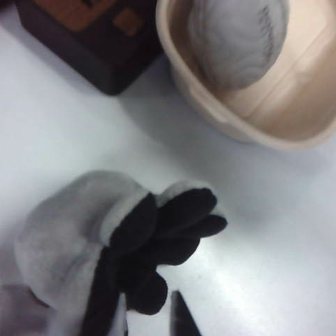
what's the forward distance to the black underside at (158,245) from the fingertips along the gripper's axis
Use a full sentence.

The remaining forward travel before the fingers are even with the black underside at (158,245) is 35 mm.

